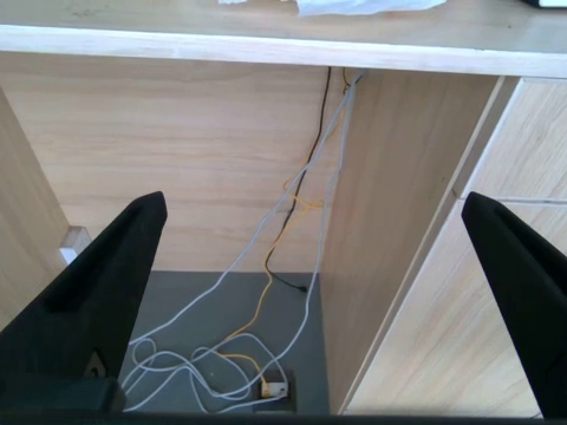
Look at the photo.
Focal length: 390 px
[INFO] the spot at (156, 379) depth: 106.4 cm
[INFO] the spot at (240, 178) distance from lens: 100.8 cm
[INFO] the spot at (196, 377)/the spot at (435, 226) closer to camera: The spot at (435, 226)
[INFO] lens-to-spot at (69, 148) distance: 94.7 cm
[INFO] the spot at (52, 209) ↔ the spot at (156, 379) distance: 52.7 cm
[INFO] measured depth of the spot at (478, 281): 46.2 cm
